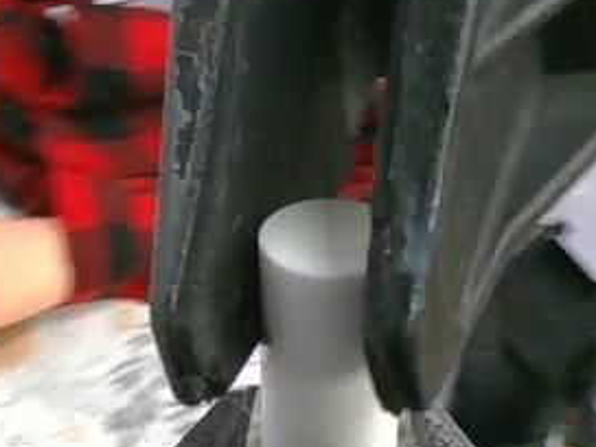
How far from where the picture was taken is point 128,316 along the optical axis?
1.901 ft

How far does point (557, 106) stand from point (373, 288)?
0.05 metres

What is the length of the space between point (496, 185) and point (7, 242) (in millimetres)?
470

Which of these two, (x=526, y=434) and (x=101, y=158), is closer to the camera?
(x=526, y=434)

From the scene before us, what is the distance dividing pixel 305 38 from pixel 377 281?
3.5 cm

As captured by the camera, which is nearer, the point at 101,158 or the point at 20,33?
the point at 101,158

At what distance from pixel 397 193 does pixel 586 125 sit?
2.01 inches

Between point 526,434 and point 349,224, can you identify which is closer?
point 349,224

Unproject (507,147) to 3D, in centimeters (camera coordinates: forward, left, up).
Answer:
(11.0, -2.5, 0.9)

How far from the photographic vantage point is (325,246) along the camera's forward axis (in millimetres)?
96

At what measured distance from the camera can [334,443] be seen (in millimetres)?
103

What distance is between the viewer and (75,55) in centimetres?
62.4

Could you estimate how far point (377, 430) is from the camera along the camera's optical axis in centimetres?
10.4

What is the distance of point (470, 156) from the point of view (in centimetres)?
9.2

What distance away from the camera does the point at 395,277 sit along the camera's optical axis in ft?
0.28

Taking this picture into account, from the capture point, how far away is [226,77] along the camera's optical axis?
0.09 m

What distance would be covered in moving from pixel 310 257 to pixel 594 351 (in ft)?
1.42

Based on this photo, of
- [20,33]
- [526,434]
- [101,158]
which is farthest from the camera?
[20,33]

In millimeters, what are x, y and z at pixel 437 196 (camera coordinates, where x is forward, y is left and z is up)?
(86, -13, 2)

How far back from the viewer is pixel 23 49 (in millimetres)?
678

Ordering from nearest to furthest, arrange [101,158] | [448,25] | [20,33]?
[448,25]
[101,158]
[20,33]

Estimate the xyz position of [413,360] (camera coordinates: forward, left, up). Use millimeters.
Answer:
(85, -11, -13)
